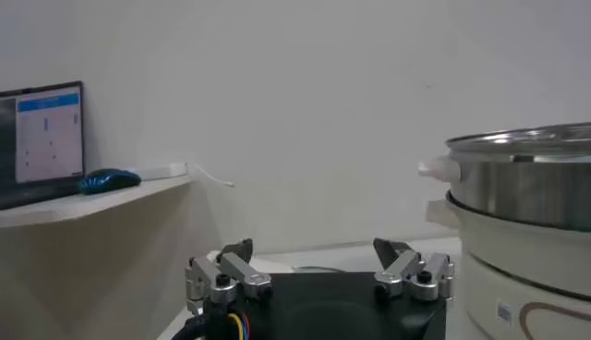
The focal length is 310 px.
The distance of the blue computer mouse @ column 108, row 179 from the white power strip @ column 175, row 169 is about 16.5 cm.
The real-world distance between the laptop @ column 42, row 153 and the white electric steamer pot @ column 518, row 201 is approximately 94.4 cm.
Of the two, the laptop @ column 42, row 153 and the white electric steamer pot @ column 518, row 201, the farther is the laptop.
